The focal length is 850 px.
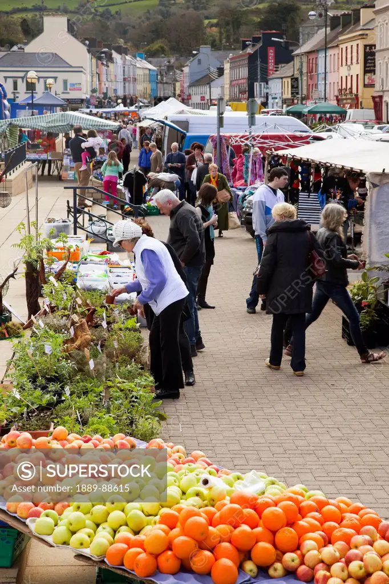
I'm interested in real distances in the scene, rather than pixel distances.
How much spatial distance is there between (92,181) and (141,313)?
51.5 feet

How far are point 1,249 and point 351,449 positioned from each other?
10.7 m

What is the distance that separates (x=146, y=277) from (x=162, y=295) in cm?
28

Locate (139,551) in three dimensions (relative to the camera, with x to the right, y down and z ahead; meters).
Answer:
(-0.25, 1.18, 3.87)

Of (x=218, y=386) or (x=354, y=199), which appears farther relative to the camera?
(x=354, y=199)

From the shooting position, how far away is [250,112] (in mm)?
24844

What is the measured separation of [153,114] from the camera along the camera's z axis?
31922mm

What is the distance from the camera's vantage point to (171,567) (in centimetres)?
379

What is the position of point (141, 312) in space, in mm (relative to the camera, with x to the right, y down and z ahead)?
(-517, 202, 8250)

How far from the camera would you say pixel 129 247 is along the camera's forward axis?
717 cm

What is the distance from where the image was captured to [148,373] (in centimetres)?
755

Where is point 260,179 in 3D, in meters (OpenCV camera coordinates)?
(1.65, -2.79, 21.17)

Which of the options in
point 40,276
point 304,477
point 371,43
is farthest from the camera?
point 371,43

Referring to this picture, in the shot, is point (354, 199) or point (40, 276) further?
point (354, 199)

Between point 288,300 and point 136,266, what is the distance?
181 centimetres

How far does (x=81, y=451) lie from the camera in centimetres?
470

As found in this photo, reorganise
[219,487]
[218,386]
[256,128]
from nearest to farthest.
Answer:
[219,487] → [218,386] → [256,128]

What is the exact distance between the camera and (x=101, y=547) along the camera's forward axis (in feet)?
12.9

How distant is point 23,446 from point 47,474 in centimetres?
31

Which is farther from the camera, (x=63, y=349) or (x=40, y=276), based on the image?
(x=40, y=276)

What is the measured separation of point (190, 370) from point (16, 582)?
4176 millimetres

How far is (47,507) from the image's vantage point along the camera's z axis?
434 cm

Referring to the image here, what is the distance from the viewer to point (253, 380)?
28.4 feet
